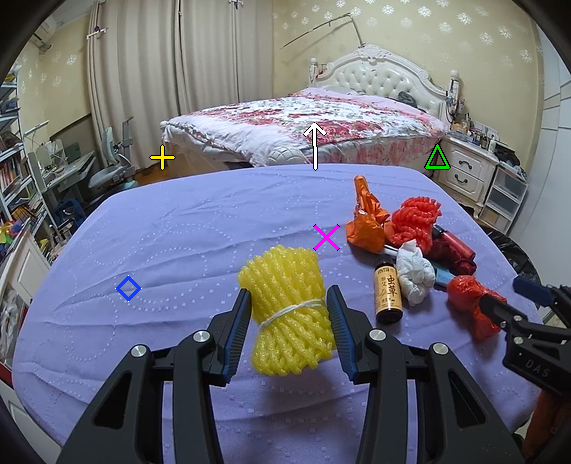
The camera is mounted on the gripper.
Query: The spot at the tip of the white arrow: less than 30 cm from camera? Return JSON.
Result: {"result": false}
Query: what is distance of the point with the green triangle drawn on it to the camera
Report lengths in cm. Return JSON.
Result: {"result_cm": 147.4}
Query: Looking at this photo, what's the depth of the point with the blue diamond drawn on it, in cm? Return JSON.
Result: {"result_cm": 19.5}
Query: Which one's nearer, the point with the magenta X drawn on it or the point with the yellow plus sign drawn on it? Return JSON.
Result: {"result": "point with the magenta X drawn on it"}
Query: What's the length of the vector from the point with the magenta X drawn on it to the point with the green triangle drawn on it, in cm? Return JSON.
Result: {"result_cm": 188.8}
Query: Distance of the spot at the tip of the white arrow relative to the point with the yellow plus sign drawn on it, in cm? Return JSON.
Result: {"result_cm": 235.3}
